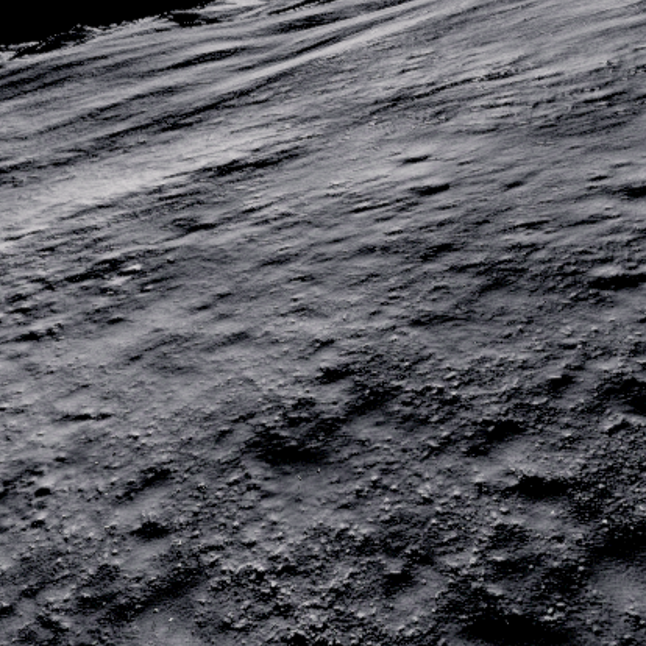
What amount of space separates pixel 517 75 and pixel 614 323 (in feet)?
57.6

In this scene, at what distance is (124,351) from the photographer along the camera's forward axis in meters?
12.3

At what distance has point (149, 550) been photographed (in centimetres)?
752

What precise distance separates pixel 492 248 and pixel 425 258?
155 centimetres

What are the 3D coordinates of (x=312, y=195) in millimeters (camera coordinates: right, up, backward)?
(-359, 4499, -17905)

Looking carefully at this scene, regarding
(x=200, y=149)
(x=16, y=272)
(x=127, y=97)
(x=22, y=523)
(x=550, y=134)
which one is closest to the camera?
(x=22, y=523)

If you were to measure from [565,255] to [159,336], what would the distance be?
9.60 m

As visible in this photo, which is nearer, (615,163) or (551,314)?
(551,314)

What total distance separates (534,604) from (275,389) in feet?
18.4

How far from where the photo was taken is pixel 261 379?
10077mm

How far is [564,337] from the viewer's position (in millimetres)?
8870

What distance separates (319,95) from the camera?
31.4 m

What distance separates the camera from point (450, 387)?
859 cm

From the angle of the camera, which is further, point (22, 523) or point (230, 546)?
point (22, 523)

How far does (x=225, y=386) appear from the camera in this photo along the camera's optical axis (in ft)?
33.5

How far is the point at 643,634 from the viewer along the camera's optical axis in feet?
17.1

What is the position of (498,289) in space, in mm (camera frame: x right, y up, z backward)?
(3668, 689, -10457)

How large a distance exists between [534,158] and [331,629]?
45.1 ft

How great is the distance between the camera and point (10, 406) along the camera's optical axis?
11584 millimetres

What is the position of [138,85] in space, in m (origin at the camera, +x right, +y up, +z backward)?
(-21.85, 28.05, -59.97)

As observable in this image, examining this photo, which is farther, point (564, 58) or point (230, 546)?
point (564, 58)

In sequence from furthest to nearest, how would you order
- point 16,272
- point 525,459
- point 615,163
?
point 16,272
point 615,163
point 525,459

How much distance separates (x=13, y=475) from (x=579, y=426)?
33.3ft
